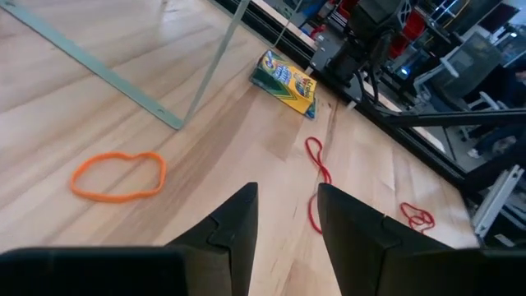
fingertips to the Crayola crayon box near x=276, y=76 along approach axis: 0.309m
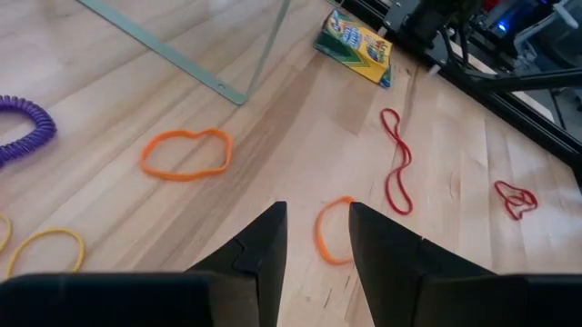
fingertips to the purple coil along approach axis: 0.072m
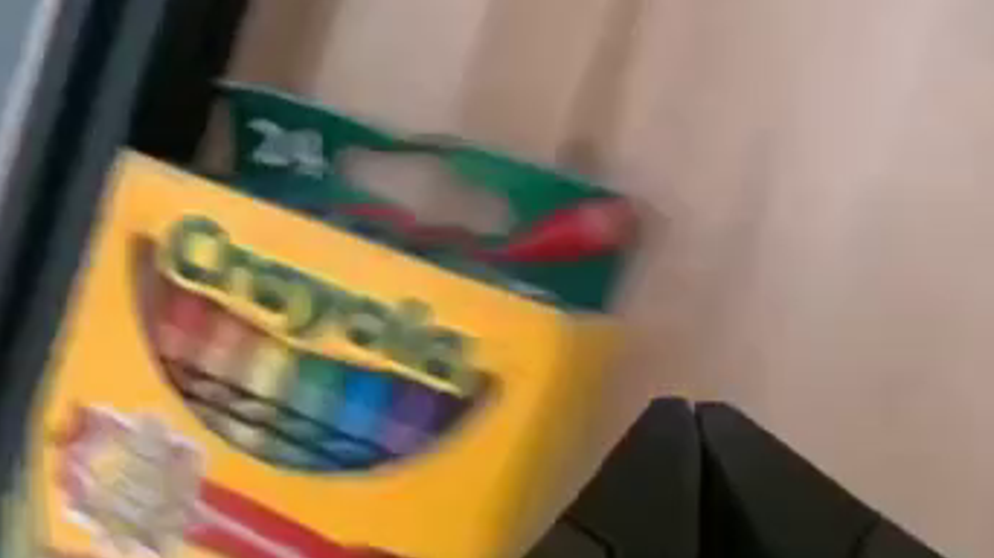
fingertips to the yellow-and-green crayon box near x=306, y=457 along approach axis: 0.019m
